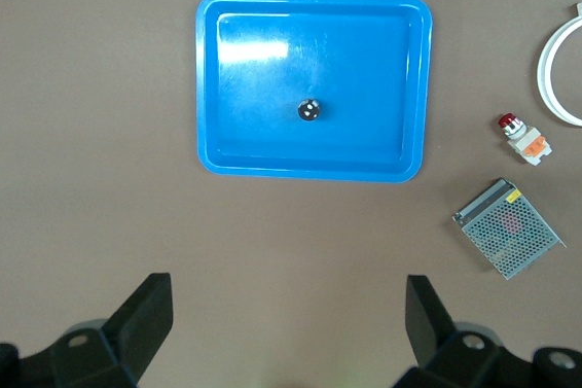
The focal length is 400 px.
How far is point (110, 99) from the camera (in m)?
0.62
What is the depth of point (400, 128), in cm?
60.4
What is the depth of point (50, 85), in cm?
62.3
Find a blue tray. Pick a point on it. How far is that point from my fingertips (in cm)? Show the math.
Where the fingertips would meet: pixel (288, 297), depth: about 16.4 cm
Blue tray: pixel (312, 80), depth: about 60.0 cm
Forward = object depth - fingertip depth = 60.0 - 16.4 = 43.6 cm
Right of the fingertips: about 0.8 cm
Down from the fingertips: about -16.1 cm
Distance = sqrt(forward^2 + right^2 + down^2) = sqrt(43.6^2 + 0.8^2 + (-16.1)^2) = 46.5 cm
